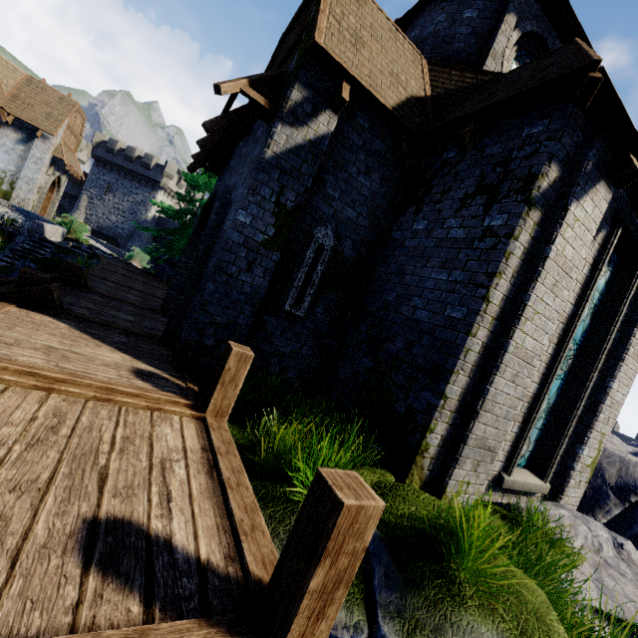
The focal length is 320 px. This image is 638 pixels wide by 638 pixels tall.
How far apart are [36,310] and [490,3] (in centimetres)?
1289

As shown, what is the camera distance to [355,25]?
6379 millimetres

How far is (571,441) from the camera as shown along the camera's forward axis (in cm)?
668

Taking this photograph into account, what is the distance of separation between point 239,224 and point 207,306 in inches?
59.7

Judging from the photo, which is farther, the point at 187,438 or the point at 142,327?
the point at 142,327

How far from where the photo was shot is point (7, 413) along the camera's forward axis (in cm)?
301

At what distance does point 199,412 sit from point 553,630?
171 inches

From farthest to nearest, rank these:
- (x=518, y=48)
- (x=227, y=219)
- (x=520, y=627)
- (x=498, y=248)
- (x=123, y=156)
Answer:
(x=123, y=156) → (x=518, y=48) → (x=227, y=219) → (x=498, y=248) → (x=520, y=627)

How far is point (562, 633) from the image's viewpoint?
284 centimetres

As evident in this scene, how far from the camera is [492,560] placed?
3.32 meters

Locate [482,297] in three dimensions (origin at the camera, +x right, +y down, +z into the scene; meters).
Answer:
(2.35, -0.31, 4.56)

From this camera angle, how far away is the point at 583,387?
6305 mm

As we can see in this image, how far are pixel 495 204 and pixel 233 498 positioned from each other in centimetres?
527

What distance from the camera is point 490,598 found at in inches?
118

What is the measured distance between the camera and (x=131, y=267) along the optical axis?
18.2 metres

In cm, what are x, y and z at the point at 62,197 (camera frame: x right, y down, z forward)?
(-3679, -1736, 4572)

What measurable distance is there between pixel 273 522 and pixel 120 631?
1860 millimetres

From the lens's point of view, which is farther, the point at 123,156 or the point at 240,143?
the point at 123,156

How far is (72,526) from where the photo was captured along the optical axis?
86.7 inches

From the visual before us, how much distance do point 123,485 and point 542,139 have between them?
6628 millimetres

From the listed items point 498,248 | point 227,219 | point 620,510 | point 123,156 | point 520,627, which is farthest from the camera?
point 123,156

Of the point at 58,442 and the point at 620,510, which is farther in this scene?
the point at 620,510

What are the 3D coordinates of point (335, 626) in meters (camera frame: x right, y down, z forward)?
(0.14, 2.66, 2.76)
